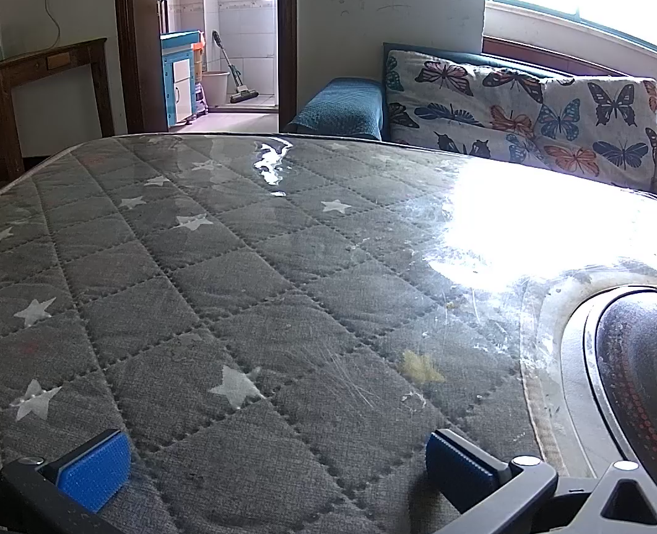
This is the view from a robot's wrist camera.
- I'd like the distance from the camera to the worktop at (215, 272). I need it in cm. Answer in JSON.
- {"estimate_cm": 23.7}
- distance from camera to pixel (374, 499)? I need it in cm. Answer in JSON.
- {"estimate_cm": 13.0}
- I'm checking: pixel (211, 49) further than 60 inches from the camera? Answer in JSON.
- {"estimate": true}
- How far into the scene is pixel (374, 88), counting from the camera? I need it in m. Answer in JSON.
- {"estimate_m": 1.519}
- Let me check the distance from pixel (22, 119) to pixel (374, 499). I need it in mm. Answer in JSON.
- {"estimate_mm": 2590}
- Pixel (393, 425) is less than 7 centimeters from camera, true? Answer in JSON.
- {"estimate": false}
